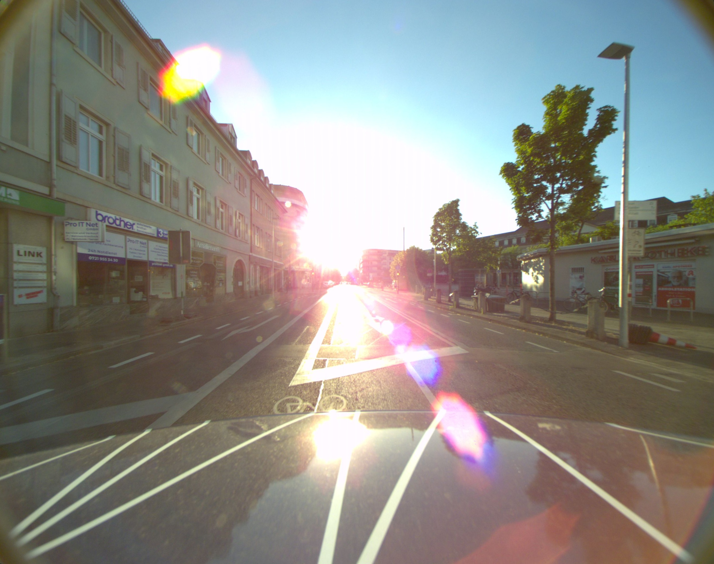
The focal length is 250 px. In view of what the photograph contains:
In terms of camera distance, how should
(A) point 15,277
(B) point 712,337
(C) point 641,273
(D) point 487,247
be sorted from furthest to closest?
(D) point 487,247, (C) point 641,273, (B) point 712,337, (A) point 15,277

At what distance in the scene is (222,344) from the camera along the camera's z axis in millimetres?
7160

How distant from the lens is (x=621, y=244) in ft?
19.6

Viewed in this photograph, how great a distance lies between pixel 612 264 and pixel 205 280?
26918 millimetres

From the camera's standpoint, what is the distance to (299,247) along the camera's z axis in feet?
166

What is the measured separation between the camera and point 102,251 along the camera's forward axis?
8719 mm

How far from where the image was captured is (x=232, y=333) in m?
8.84

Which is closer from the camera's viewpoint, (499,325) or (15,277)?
(15,277)

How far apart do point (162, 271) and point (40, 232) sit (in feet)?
17.5

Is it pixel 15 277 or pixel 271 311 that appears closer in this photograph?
pixel 15 277

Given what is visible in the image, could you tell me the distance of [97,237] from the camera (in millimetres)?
7471

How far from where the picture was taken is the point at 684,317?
409 inches

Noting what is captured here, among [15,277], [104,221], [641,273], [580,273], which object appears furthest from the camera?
[580,273]

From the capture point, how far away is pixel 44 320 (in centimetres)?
697

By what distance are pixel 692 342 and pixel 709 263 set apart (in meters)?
8.98

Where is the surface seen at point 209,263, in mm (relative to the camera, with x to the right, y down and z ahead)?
(-9236, -1287, 15547)

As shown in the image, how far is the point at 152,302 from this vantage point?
1132 cm

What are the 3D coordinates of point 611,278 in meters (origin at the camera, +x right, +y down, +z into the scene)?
(15.79, -0.41, 15.64)

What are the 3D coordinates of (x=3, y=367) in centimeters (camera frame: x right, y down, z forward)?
(-650, 151, 460)

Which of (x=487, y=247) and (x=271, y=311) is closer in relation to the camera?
(x=271, y=311)

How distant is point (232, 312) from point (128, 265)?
463cm

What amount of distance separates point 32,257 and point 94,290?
6.26 meters

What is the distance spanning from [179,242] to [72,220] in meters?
2.72
